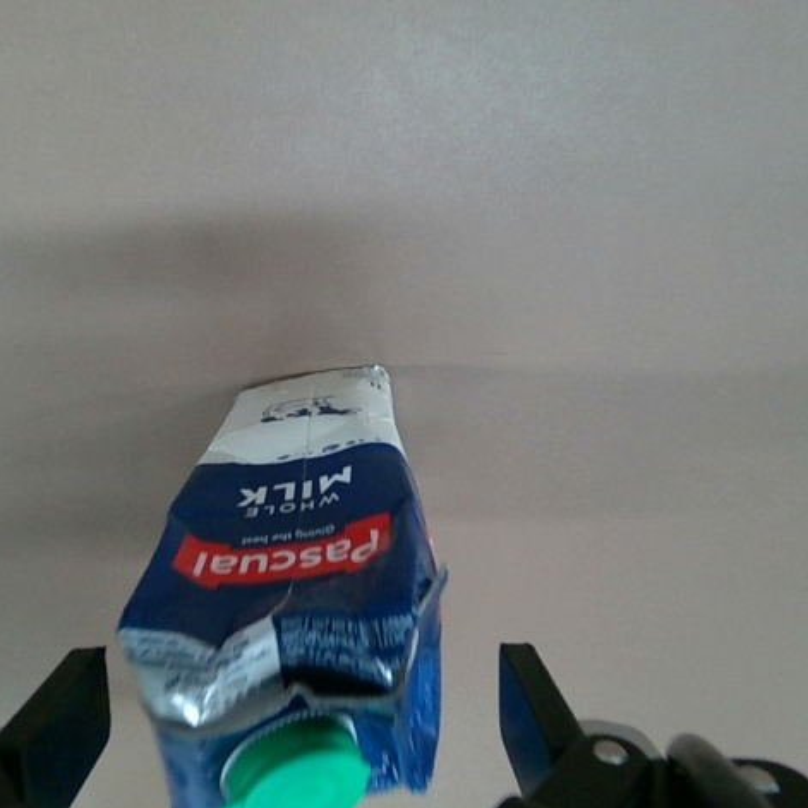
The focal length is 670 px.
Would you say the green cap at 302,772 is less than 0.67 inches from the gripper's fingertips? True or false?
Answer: false
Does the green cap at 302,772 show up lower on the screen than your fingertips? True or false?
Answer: true
